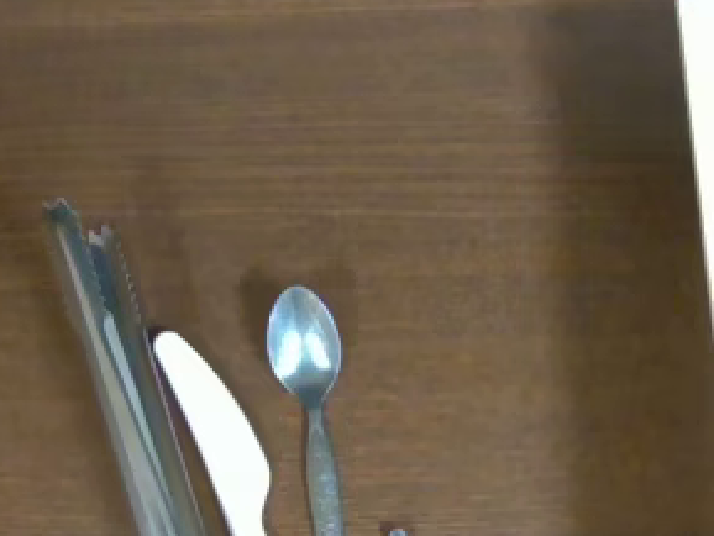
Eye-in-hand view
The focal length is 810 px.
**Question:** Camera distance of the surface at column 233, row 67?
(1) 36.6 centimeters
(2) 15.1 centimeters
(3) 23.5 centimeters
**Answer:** (1)

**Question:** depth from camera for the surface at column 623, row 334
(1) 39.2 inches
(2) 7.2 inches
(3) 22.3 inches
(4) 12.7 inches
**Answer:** (4)

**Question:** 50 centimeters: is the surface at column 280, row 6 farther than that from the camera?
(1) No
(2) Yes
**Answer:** (1)

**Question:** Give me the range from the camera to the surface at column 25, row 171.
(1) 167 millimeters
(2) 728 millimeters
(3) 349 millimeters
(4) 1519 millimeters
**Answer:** (3)

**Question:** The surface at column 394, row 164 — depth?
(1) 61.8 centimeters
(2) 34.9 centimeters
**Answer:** (2)

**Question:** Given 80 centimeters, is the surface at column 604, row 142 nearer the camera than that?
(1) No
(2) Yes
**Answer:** (2)

